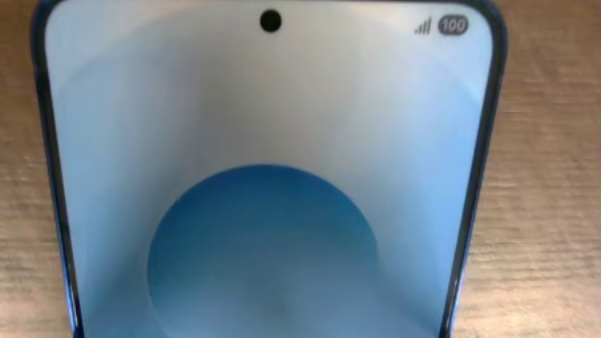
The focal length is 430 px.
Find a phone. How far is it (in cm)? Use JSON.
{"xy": [266, 117], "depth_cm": 7.4}
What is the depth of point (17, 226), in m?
0.09
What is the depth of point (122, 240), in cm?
8.0
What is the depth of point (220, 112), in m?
0.07
